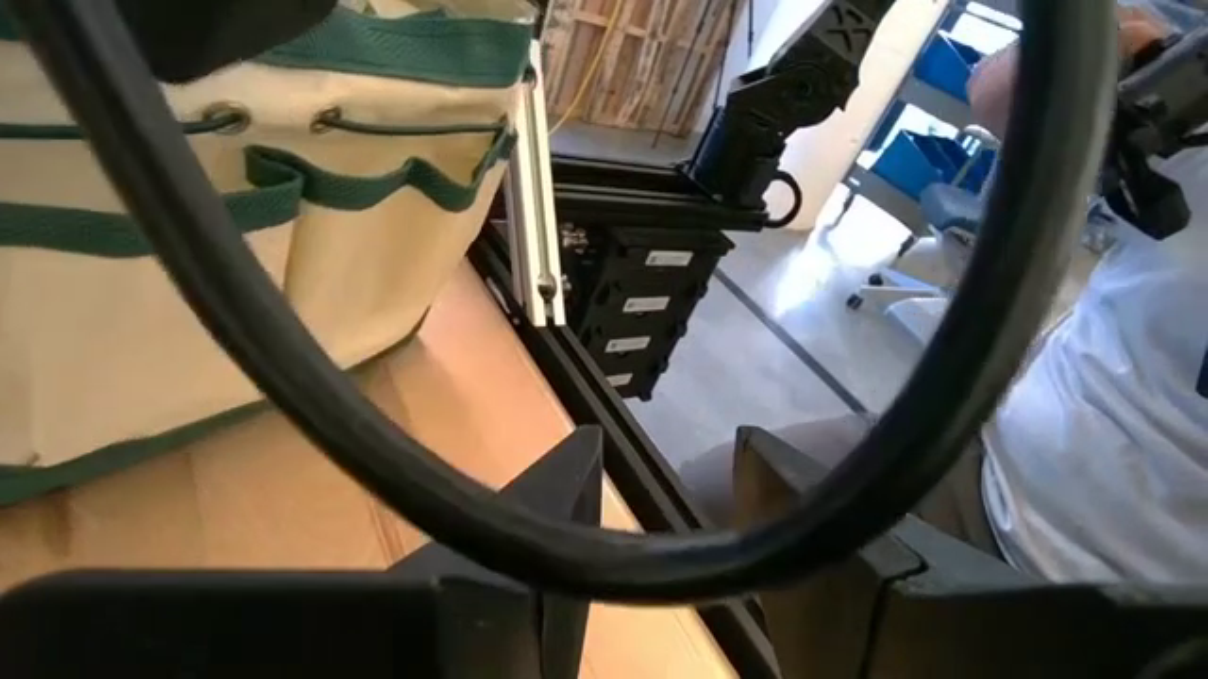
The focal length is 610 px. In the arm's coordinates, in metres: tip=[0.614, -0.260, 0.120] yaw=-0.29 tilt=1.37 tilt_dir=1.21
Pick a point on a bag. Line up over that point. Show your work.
Bag: pixel (350, 132)
Spot straight below the gripper: below the picture
Gap right in the picture ≈ -0.088 m
Gap up in the picture ≈ 0.083 m
Picture right, in the arm's axes = (cos(yaw), sin(yaw)) = (cos(-0.29), sin(-0.29)) = (0.958, -0.286)
Picture up, in the arm's axes = (-sin(yaw), cos(yaw)) = (0.286, 0.958)
Move = gap right × picture right + gap up × picture up = -0.088 × (0.958, -0.286) + 0.083 × (0.286, 0.958) = (-0.061, 0.105) m
New position = tip + move = (0.614, -0.260) + (-0.061, 0.105) = (0.553, -0.155) m
Length of the move = √((-0.061)² + 0.105²) = 0.121 m
Lined up already (within 0.02 m)? 0.121 ≥ 0.02, so no
